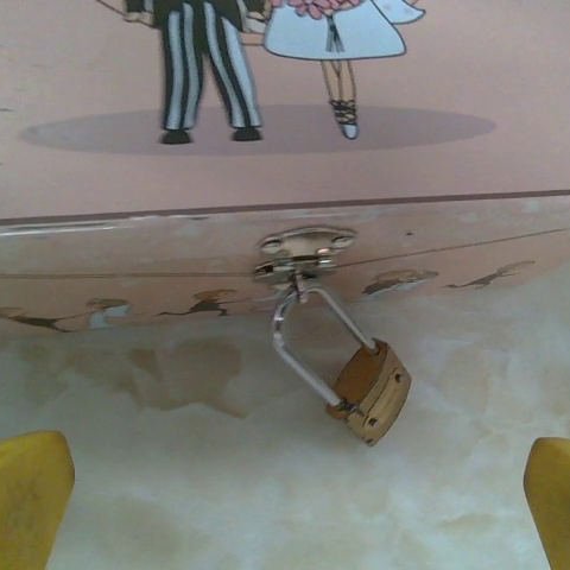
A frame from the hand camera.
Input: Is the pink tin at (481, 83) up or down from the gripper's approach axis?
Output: To aim directly at the pink tin at (481, 83), the end effector must shift, in its own frame, up.
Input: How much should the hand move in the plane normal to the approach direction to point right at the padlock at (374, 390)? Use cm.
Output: The alignment correction needed for the padlock at (374, 390) in the tool frame is 2.5 centimeters right and 2.4 centimeters down.
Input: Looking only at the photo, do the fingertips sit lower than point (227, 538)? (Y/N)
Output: N.
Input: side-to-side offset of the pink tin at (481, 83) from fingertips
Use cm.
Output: Roughly 4.5 centimeters right for the pink tin at (481, 83).
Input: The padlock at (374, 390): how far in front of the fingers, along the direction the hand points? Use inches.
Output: The padlock at (374, 390): 2.1 inches.
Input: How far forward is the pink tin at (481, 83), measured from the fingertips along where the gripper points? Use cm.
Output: 5.8 centimeters from the fingertips.
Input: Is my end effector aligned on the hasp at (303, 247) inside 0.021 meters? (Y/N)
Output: N.
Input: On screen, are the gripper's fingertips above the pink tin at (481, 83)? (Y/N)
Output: N.
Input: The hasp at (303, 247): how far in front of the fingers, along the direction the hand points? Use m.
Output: Close to 0.032 meters.
